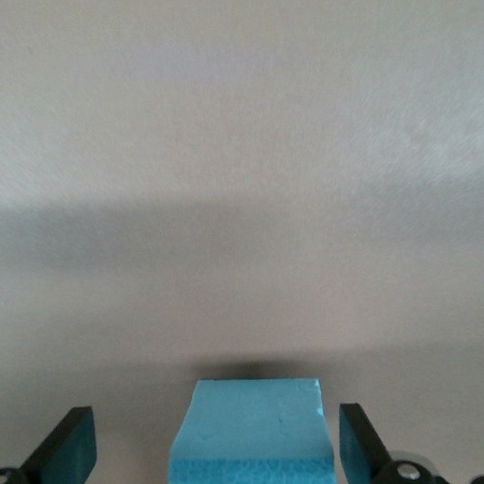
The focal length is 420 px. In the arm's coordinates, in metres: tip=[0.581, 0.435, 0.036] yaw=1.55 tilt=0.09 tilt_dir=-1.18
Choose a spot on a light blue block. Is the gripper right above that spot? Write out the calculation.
Light blue block: at (253, 444)
Where the gripper would land: (218, 410)
Offset right in the picture ~ 0.015 m
Offset up in the picture ~ -0.001 m
Picture right, in the arm's axes = (cos(yaw), sin(yaw)) = (cos(1.55), sin(1.55)) = (0.021, 1.000)
Picture up, in the arm's axes = (-sin(yaw), cos(yaw)) = (-1.000, 0.021)
Move = offset right * picture right + offset up * picture up = 0.015 * (0.021, 1.000) + (-0.001) * (-1.000, 0.021) = (0.001, 0.015) m
New position = tip + move = (0.581, 0.435) + (0.001, 0.015) = (0.582, 0.450) m
Distance to move = sqrt(0.001**2 + 0.015**2) = 0.015 m
Lined up (within 0.02 m)? 0.015 < 0.02, so yes
